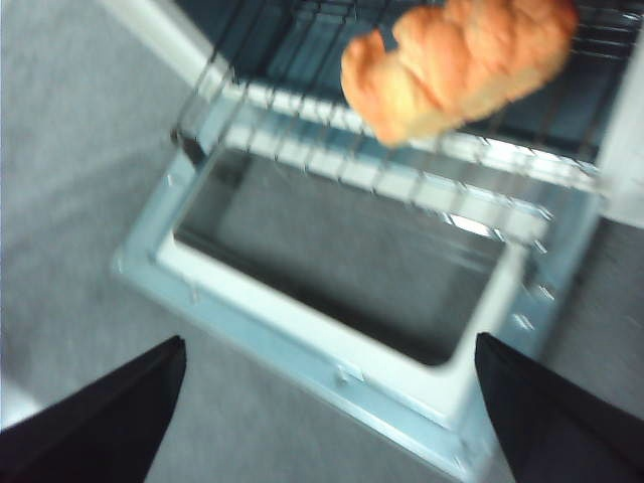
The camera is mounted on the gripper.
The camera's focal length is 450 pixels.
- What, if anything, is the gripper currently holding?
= Nothing
- Now determine: the door @ (303, 333) or the bread @ (458, 60), which is farther from the camera?
= door
- Is it the surface at (362, 50) or the surface at (364, 167) that's farther from the camera?
= surface at (364, 167)
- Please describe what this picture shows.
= The picture shows a piece of golden-brown bread on a wire rack in a small oven with its door open, with two dark gripper fingers at the lower corners.
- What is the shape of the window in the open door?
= Rectangular
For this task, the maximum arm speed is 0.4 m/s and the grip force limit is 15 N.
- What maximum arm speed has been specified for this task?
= 0.4 m/s
